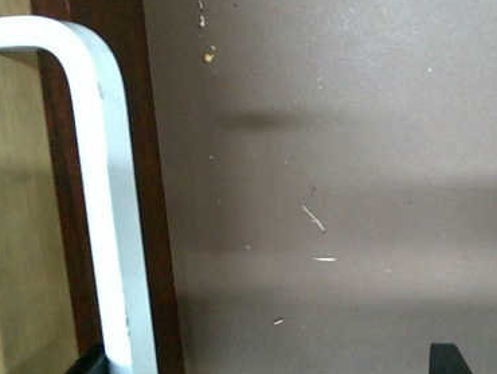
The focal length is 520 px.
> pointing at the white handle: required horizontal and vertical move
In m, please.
left: 0.049 m and up: 0.091 m
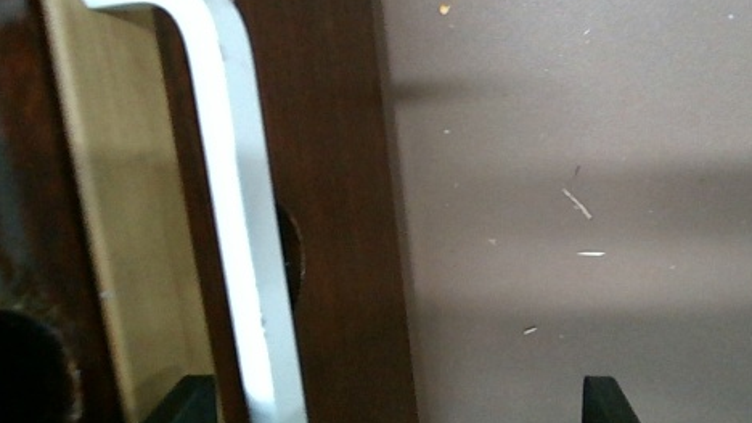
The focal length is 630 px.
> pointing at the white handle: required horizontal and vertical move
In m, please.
left: 0.037 m and up: 0.093 m
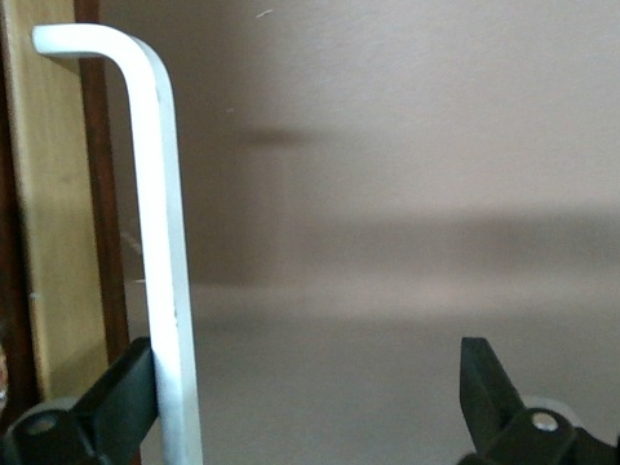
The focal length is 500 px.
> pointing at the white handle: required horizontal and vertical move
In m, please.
left: 0.044 m and up: 0.090 m
